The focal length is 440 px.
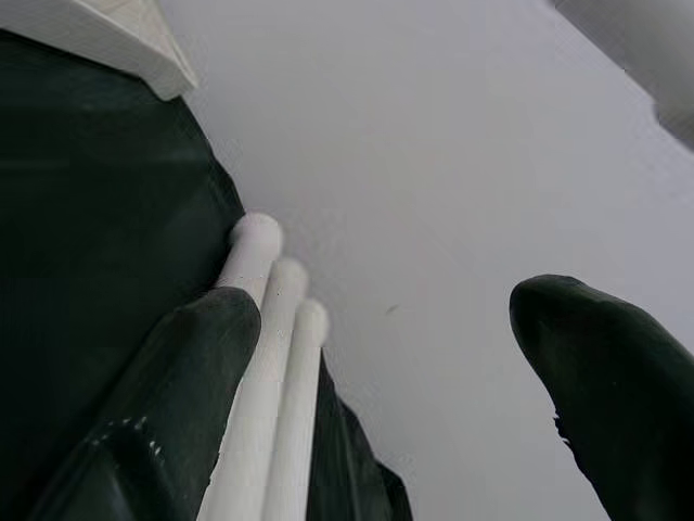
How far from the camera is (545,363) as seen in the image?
8.8 centimetres

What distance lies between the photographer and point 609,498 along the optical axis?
0.225 feet

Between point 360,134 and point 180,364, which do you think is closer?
point 180,364

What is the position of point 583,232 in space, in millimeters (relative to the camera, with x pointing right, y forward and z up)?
(267, 497, 25)

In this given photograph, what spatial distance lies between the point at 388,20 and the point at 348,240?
239 mm

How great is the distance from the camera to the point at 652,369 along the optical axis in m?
0.063

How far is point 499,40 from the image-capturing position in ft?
1.522

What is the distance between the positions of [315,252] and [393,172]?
0.126 metres

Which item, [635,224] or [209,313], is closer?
[209,313]

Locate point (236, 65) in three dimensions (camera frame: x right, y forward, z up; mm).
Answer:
(-118, 468, 201)

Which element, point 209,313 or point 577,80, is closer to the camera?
point 209,313

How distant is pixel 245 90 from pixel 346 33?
123 mm

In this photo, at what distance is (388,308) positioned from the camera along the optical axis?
0.519m

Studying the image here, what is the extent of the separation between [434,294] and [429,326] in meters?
0.039

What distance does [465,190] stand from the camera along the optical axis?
1.632 feet

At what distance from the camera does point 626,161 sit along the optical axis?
0.479 m

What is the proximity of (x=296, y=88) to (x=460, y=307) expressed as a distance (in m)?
0.309

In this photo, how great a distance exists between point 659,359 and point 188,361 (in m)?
0.070

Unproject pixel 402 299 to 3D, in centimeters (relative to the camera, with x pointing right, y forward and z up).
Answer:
(6.4, 51.8, -5.2)

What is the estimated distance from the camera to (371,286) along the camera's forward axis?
0.514 metres

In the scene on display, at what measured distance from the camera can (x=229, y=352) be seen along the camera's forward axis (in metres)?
0.084
